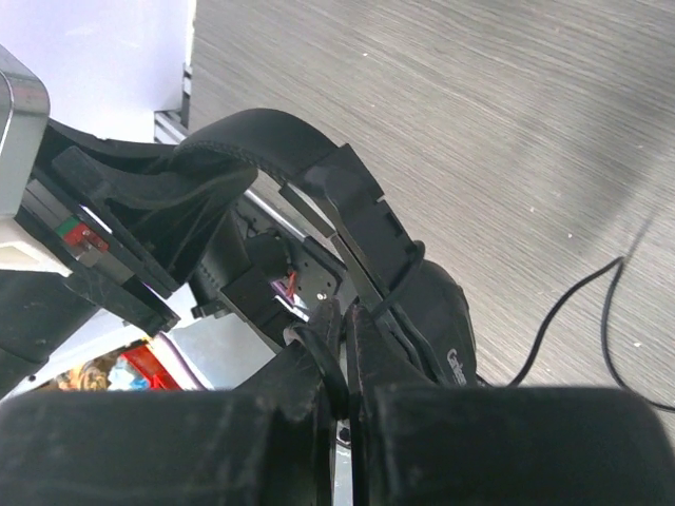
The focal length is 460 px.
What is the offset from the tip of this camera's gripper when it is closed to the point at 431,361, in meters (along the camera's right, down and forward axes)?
(0.035, 0.022, 0.026)

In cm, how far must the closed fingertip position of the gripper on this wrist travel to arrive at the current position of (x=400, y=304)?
2.8

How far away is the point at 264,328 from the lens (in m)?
0.280

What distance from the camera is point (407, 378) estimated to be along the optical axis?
8.4cm

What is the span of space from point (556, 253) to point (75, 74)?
2.001 ft

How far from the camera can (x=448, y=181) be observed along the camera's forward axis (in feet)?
1.314

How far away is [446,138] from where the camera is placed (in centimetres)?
38.9

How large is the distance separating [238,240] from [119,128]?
512mm

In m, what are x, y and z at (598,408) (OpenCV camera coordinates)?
(0.019, 0.011, 0.033)

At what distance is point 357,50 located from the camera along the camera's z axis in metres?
0.422

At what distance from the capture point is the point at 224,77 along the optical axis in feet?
1.866

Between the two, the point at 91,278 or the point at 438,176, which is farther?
the point at 438,176

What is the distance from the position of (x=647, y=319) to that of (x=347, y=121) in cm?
31.2

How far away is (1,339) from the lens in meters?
0.166

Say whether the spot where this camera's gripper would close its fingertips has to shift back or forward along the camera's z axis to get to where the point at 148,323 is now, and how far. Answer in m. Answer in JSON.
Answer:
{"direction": "forward", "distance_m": 0.063}

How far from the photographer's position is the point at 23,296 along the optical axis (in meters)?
0.166

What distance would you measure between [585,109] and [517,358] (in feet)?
0.725

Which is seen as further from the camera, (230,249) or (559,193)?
(559,193)

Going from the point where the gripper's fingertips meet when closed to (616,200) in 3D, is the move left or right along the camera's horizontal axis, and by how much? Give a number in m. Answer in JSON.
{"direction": "right", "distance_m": 0.195}

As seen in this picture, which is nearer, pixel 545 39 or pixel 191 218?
pixel 191 218

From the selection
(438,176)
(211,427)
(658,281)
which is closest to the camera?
(211,427)

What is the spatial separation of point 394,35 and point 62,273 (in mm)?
339

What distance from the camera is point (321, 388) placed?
8.0 cm

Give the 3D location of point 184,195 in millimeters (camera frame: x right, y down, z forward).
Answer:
(-66, -25, 198)

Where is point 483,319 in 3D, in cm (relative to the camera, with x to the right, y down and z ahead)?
(13.7, 6.3, 42.2)

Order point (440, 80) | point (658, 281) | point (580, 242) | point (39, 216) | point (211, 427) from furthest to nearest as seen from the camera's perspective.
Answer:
point (440, 80), point (580, 242), point (658, 281), point (39, 216), point (211, 427)

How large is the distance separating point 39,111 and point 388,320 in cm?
12.3
